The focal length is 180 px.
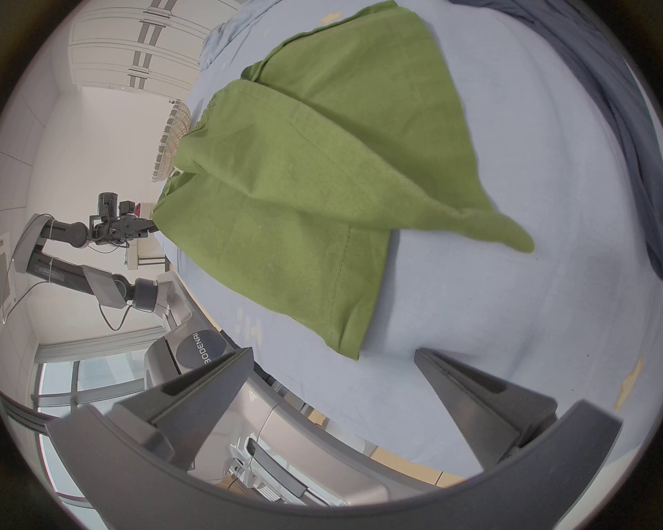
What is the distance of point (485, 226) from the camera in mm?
63

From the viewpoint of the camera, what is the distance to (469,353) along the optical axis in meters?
0.067

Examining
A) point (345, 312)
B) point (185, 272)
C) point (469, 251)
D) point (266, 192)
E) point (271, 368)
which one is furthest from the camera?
point (185, 272)

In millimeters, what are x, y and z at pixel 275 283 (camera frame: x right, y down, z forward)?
(-38, 13, 119)

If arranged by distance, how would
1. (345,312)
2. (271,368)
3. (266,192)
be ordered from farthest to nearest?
(271,368), (266,192), (345,312)

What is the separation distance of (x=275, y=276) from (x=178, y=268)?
1.264 ft

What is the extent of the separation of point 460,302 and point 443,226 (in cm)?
3.6

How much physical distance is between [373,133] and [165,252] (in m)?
0.701

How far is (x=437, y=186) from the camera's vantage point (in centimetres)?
7.4

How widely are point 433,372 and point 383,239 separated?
0.229ft

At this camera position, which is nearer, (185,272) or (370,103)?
(370,103)

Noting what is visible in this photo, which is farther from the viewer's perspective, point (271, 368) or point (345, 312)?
point (271, 368)

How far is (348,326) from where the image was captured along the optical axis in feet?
0.309

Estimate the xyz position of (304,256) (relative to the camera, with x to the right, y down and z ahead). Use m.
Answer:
(-0.017, -0.006, 0.110)

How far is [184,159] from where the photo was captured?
0.519 ft

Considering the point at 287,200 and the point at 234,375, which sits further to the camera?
the point at 287,200

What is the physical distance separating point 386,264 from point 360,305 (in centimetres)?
2.6

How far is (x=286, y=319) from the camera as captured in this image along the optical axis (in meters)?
0.134

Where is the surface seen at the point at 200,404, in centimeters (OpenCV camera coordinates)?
(-4.6, 4.9, 4.3)

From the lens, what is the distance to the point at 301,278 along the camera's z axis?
11.1cm

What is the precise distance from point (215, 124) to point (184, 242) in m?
0.154

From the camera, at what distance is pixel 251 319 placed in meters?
0.163

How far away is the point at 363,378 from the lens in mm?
99
